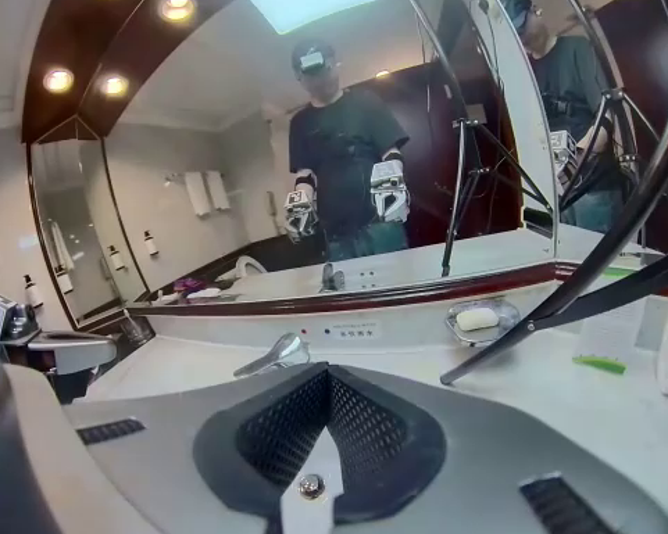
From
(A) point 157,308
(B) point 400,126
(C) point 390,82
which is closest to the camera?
(A) point 157,308

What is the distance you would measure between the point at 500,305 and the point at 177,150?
82.70 inches

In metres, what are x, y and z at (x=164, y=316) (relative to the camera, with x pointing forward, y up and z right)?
(0.611, -0.183, -0.592)

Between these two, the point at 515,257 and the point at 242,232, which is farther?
the point at 242,232

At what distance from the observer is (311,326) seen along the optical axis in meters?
0.41

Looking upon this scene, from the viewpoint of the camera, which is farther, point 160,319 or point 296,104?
point 296,104

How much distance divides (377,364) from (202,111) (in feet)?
7.34

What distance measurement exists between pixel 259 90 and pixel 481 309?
2.14 metres

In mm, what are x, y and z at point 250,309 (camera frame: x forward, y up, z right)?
(448, -98, -186)

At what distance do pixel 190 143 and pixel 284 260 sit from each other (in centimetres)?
138.4

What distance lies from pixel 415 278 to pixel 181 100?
6.762 ft

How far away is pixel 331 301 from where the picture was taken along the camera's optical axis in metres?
0.38

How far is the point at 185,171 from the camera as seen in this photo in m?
1.39

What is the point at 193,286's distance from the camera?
1.27 meters

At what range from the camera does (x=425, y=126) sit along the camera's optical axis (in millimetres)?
1202

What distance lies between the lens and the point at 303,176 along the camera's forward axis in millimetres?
893

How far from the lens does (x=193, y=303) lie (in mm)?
533

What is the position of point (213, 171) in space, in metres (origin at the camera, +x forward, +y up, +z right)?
(1.632, 0.860, -1.096)

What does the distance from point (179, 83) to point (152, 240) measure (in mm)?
1169

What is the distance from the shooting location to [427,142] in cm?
122.0

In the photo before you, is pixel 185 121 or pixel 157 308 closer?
pixel 157 308

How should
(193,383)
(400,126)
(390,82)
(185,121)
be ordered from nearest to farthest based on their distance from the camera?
(193,383) → (400,126) → (390,82) → (185,121)

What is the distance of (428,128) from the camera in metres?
1.20
